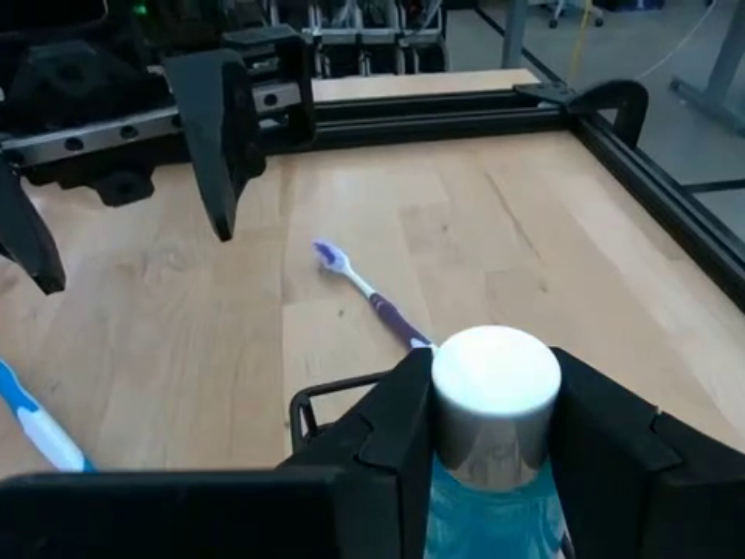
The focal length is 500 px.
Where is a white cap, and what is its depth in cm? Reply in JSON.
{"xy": [494, 367], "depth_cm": 8.6}
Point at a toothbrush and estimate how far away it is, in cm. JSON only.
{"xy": [56, 447], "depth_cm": 24.0}
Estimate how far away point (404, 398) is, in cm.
7.8
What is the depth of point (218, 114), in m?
0.189
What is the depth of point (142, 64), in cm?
20.4
